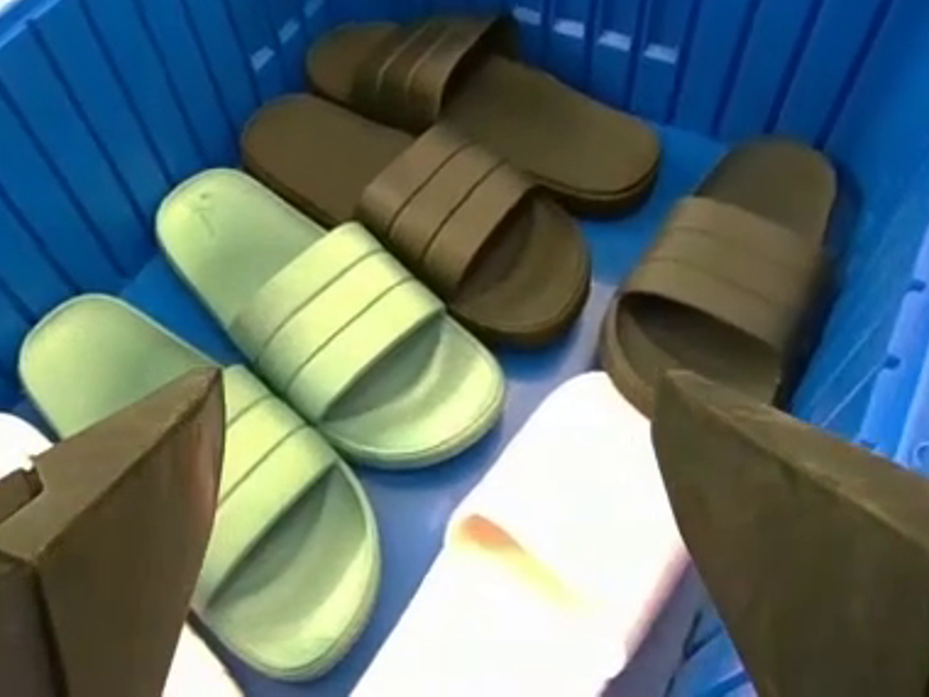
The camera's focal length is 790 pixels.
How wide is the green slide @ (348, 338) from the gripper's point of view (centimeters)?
9.7

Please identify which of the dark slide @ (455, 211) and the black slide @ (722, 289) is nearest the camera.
black slide

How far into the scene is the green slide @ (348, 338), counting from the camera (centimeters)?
41.3

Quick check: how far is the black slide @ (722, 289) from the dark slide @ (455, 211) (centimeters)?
14.7

